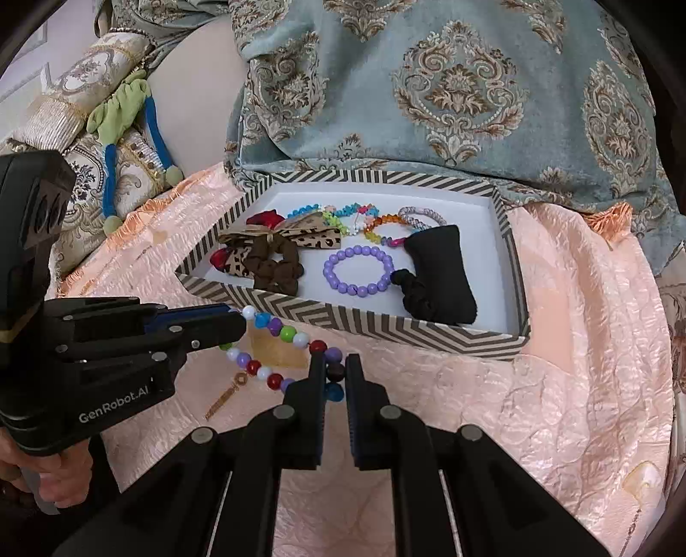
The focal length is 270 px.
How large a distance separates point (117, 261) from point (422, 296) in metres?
0.515

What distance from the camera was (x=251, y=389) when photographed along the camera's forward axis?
17.7 cm

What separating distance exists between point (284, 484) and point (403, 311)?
160mm

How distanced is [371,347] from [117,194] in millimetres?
837

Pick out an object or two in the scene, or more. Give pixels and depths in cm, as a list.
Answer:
- tray (429, 339): 17.5 cm

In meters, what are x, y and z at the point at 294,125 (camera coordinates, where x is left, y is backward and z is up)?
(0.090, -0.443, 0.299)

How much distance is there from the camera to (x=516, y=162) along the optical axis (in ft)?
0.988

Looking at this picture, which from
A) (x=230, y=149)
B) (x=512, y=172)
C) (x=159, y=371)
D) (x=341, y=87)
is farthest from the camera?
(x=230, y=149)

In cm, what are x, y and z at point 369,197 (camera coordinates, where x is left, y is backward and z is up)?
(-3.7, -34.8, 11.2)

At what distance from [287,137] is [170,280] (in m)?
0.332

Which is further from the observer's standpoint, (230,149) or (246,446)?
(230,149)

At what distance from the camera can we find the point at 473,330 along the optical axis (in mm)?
153

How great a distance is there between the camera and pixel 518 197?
283mm

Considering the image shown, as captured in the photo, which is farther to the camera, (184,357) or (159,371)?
(184,357)

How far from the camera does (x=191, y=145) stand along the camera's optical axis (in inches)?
25.25

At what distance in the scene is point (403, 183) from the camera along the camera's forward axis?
33.0 cm

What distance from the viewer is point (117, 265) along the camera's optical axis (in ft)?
1.154

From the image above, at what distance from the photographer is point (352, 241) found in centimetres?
28.8
